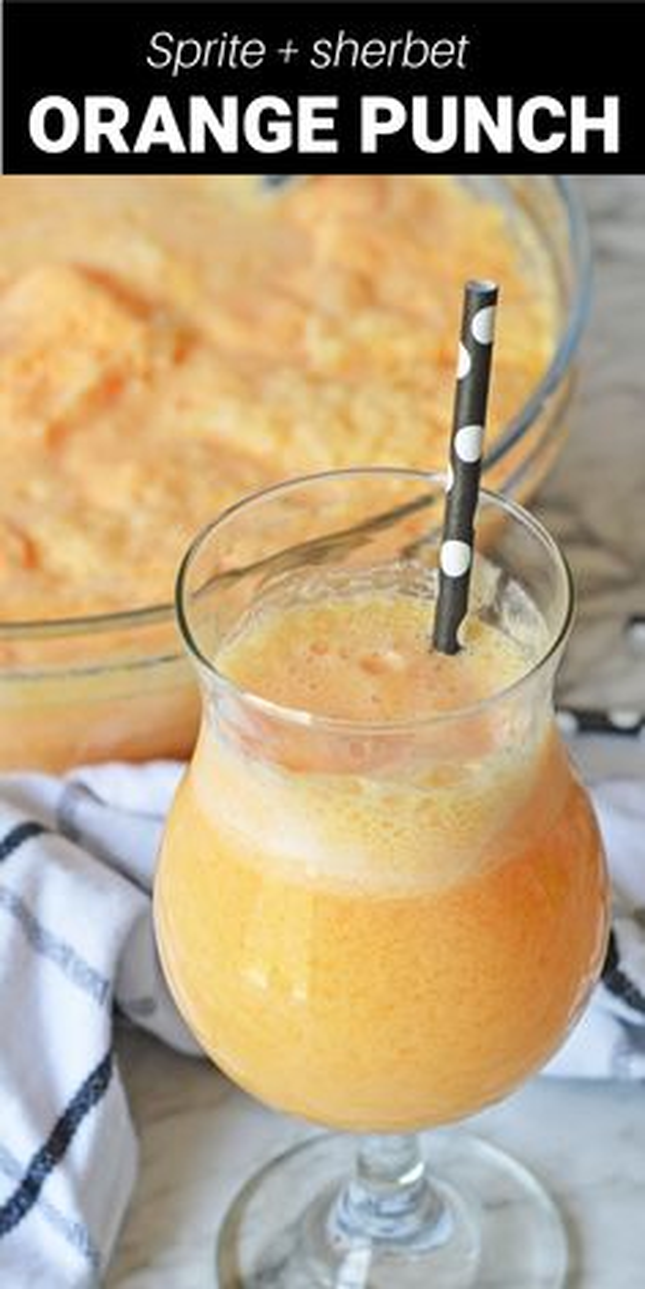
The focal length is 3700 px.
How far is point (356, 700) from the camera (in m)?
0.728
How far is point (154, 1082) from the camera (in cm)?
83.7
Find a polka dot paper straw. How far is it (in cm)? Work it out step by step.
Location: (465, 462)
Edges: (446, 651), (482, 282)
Span in pixels = √((482 - 446)² + (651 - 282)²) = 371 px
True span ≈ 7.0 cm
Distance = focal length × true span / span in pixels = 3700 × 7.0 / 371 = 69.8 cm
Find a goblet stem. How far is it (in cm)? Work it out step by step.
Location: (392, 1197)
Edges: (362, 1140), (416, 1246)
Span in pixels = √((416 - 362)² + (1246 - 1140)²) = 119 px
True span ≈ 2.7 cm
Distance = focal length × true span / span in pixels = 3700 × 2.7 / 119 = 83.9 cm
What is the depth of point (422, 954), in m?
0.716
